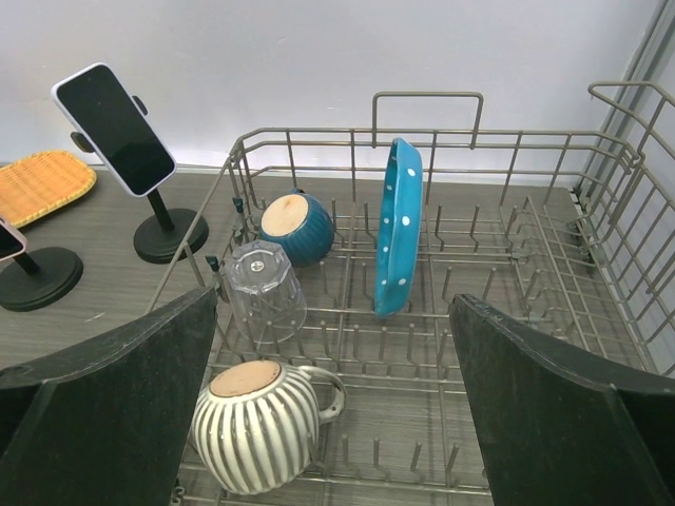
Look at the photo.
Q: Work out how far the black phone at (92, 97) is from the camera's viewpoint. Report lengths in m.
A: 0.459 metres
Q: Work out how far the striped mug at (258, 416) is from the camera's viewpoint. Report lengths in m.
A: 0.295 metres
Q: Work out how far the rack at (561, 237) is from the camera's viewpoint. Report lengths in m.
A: 0.596 metres
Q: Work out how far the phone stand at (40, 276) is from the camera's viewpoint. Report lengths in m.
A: 0.571 metres
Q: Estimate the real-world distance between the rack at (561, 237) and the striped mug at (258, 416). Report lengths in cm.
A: 50.5 centimetres
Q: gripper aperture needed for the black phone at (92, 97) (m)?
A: 0.071 metres
